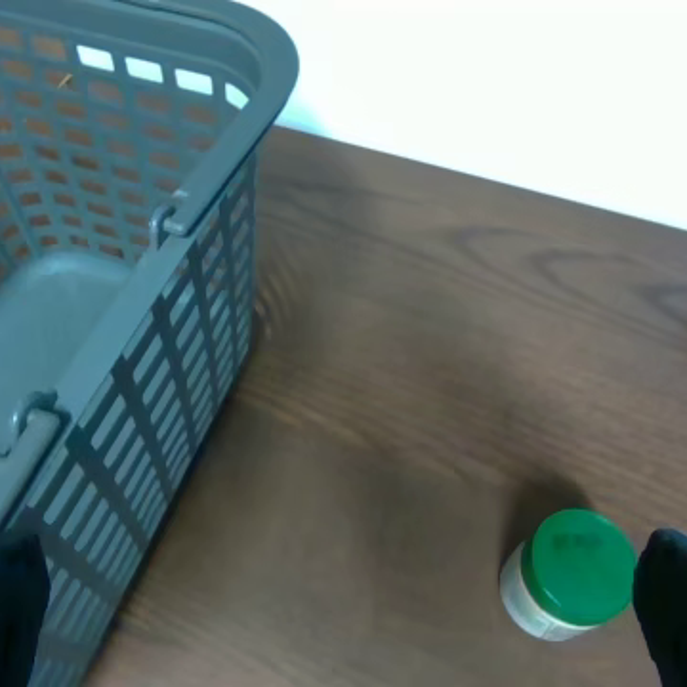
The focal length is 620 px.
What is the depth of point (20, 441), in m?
0.200
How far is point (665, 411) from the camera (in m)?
0.528
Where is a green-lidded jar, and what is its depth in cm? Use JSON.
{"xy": [567, 573], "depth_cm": 37.2}
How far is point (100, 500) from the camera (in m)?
0.300
